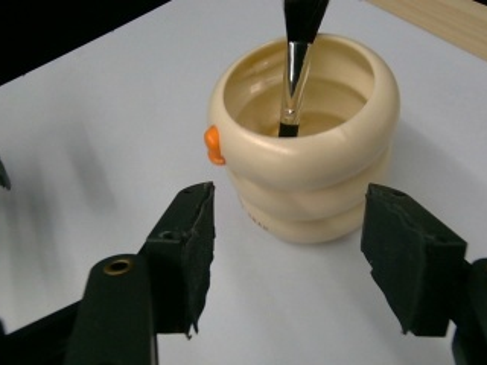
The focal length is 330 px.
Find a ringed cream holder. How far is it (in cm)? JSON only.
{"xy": [300, 177], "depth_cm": 15.4}
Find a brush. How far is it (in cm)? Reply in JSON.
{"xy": [312, 17], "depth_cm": 17.4}
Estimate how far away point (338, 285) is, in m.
0.207
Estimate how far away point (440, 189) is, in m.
0.228
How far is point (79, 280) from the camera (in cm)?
25.0
